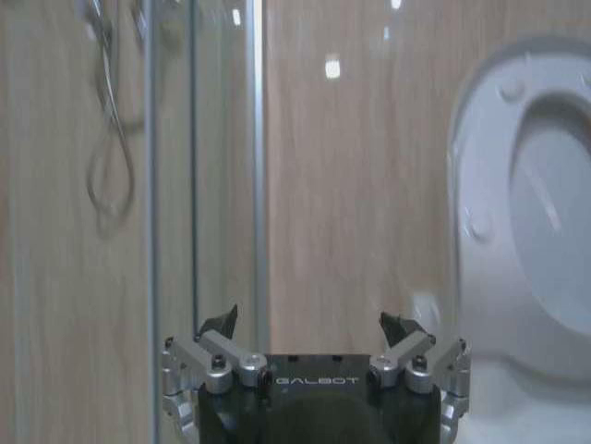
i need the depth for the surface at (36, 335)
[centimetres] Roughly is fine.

95 cm

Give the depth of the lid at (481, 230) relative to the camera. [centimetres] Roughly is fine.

48 cm

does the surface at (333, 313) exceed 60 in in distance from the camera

no

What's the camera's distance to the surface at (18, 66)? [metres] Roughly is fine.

0.99 m

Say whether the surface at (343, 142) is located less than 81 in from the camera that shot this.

yes

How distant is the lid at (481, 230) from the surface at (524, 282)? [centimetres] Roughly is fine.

8 cm

